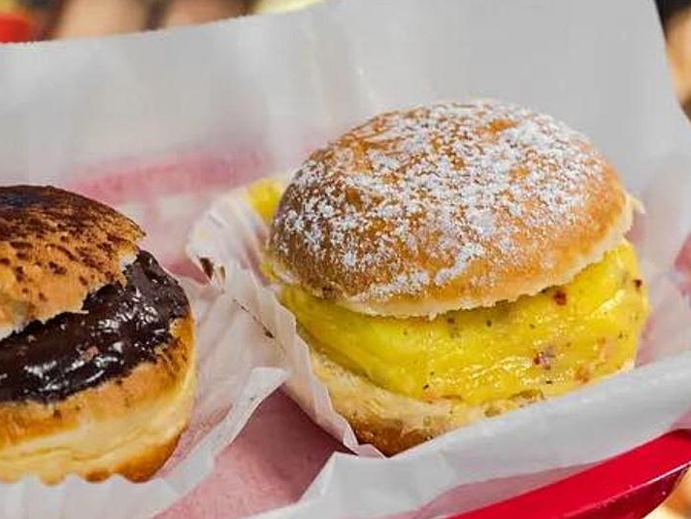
Question: I'd like the distance from the camera to the yellow cream filling @ (485,336). Answer in centimetres. Tell me briefly.
Answer: The estimated depth of the yellow cream filling @ (485,336) from the camera is 46.5 centimetres.

Question: I'd like the distance from the camera to the chocolate filling @ (3,363). Answer in centimetres. Tell me briefly.
Answer: The estimated depth of the chocolate filling @ (3,363) from the camera is 42.7 centimetres.

Question: I'd like the distance from the camera to point (312,379). Answer in centimetres. Tell me briefly.
Answer: The estimated depth of point (312,379) from the camera is 46.9 centimetres.

Question: I'd like the distance from the camera to point (578,365). Answer in centimetres. Tell me briefly.
Answer: The estimated depth of point (578,365) from the camera is 47.1 centimetres.

